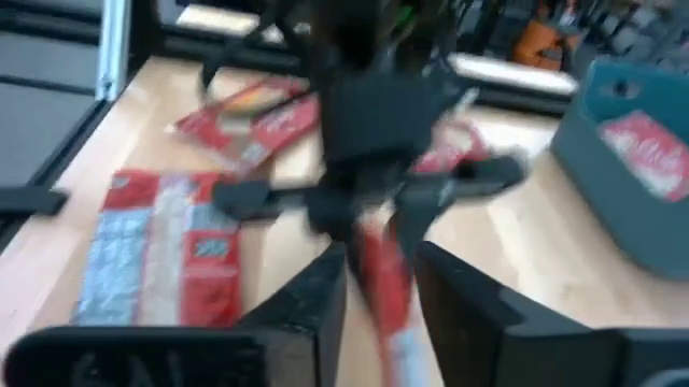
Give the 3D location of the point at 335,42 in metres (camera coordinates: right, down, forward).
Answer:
(-0.006, -0.081, 0.184)

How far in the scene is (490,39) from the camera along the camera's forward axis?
255.6cm

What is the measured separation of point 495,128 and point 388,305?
0.41m

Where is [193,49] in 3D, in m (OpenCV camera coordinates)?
(-0.200, -0.191, 0.455)

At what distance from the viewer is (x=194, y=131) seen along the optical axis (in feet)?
1.16

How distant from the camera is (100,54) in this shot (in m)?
0.38

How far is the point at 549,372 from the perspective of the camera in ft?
0.15

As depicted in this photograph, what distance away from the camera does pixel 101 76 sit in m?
0.38

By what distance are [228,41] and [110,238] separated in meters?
0.33

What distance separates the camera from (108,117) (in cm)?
35.9

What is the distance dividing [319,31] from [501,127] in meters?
0.40

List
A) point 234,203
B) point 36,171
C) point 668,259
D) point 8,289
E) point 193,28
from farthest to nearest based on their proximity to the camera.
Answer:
1. point 193,28
2. point 668,259
3. point 36,171
4. point 8,289
5. point 234,203

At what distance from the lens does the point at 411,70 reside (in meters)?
0.15

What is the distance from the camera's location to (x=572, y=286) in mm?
328

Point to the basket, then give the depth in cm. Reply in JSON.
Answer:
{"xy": [635, 184], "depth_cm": 35.1}

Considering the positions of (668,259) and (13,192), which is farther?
(668,259)

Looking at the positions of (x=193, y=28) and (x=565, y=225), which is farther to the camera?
(x=193, y=28)

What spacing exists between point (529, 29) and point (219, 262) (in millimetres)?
2938
